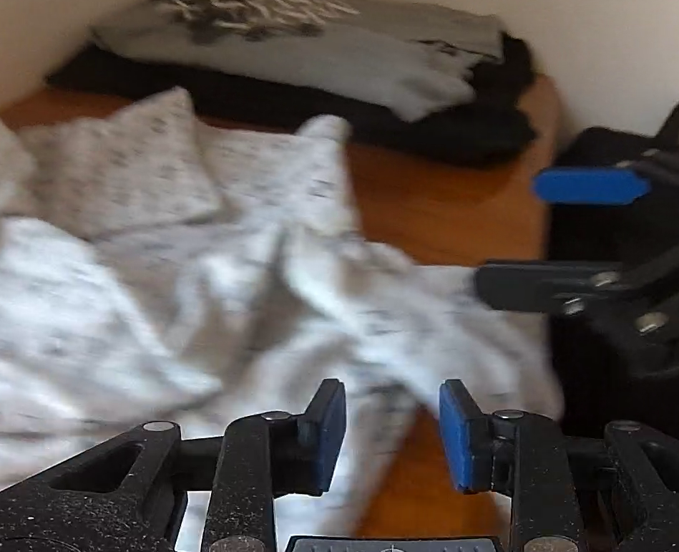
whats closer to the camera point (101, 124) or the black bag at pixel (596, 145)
point (101, 124)
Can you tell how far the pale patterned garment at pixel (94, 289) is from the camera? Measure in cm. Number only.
17.6
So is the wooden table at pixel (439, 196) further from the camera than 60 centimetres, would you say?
no
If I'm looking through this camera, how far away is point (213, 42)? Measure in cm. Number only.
37.6
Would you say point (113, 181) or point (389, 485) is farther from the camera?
point (113, 181)
